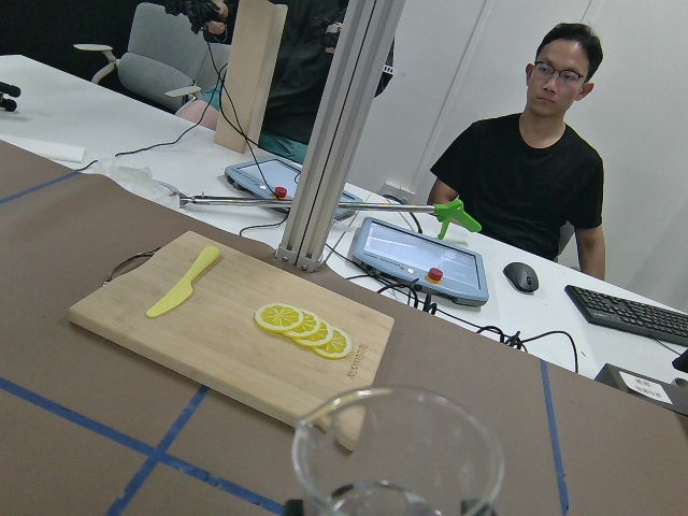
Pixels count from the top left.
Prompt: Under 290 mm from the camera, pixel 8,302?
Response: No

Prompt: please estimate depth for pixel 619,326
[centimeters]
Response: 115.6

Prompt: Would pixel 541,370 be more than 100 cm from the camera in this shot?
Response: No

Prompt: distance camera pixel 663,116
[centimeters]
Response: 228.8

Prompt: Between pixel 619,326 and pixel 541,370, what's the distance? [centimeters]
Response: 55.3

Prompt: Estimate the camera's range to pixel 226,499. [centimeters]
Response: 42.2

